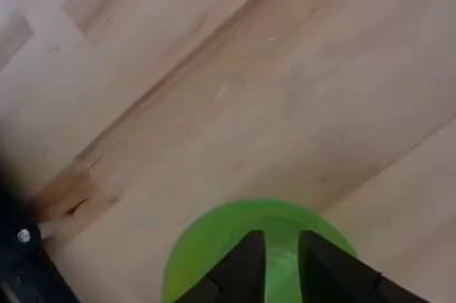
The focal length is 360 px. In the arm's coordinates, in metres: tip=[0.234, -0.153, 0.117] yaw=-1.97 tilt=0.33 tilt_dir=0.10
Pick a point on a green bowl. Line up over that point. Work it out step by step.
Green bowl: at (275, 217)
Going straight down, the gripper lands at: (301, 203)
Gap right in the image ≈ -0.018 m
Gap up in the image ≈ -0.010 m
Image right, in the arm's axes = (cos(yaw), sin(yaw)) = (cos(-1.97), sin(-1.97)) = (-0.389, -0.921)
Image up, in the arm's axes = (-sin(yaw), cos(yaw)) = (0.921, -0.389)
Move = gap right × image right + gap up × image up = -0.018 × (-0.389, -0.921) + (-0.010) × (0.921, -0.389) = (-0.002, 0.020) m
New position = tip + move = (0.234, -0.153) + (-0.002, 0.020) = (0.232, -0.133) m
Length of the move = √((-0.002)² + 0.020²) = 0.02010 m
Already lined up (within 0.02 m)? 0.02010 ≥ 0.02, so no
